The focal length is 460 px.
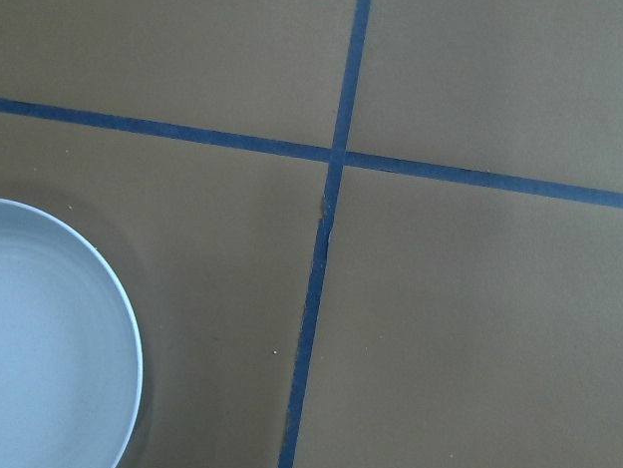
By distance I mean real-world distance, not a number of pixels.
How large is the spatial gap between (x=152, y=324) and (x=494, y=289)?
239 millimetres

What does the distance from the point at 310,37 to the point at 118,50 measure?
0.458 feet

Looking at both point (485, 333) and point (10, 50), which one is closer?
point (485, 333)

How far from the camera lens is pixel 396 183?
32.1 cm

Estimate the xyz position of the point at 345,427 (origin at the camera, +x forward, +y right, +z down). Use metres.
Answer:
(0.315, 0.023, 0.132)

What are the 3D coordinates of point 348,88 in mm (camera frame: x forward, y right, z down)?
(325, 26, -103)

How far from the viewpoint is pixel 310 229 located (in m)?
0.32

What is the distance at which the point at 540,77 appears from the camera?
12.55 inches

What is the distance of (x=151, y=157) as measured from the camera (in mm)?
329

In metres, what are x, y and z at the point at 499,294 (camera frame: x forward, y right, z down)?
(0.314, 0.129, 0.042)

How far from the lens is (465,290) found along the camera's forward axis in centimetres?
31.5

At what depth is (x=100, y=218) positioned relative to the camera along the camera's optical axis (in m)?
0.33

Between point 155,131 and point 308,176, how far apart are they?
0.11 m

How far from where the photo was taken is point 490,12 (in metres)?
0.32

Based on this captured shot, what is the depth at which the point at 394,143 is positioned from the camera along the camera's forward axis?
322 mm

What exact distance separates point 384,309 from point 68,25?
307 millimetres

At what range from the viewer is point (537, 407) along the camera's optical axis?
31.0 centimetres

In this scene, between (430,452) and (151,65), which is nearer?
(430,452)

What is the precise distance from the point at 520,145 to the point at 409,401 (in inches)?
7.57

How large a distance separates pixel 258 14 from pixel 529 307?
0.28m

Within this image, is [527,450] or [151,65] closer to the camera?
[527,450]
